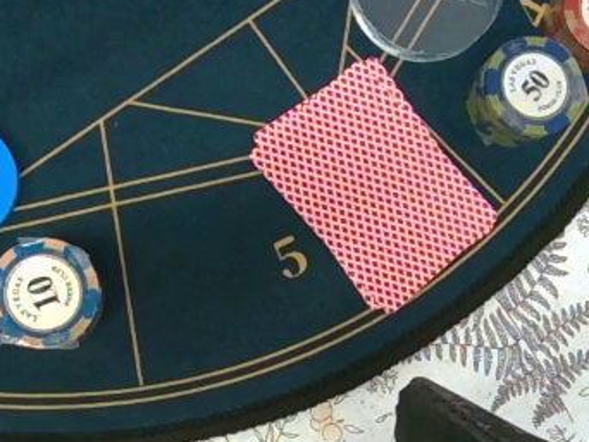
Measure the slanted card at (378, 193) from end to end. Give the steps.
Actual span: about 9.0 cm
Endpoints: (307, 100), (440, 273)
Span in pixels = sqrt((440 - 307)^2 + (273 - 100)^2) = 218 px
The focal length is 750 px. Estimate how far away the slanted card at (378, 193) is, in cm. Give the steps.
Depth = focal length * actual span / span in pixels = 750 * 9.0 / 218 = 31.0 cm
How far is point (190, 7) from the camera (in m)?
0.31
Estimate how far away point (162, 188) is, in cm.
30.5
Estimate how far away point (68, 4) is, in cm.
30.7
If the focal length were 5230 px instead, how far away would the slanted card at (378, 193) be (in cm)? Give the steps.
Depth = focal length * actual span / span in pixels = 5230 * 9.0 / 218 = 215.9 cm
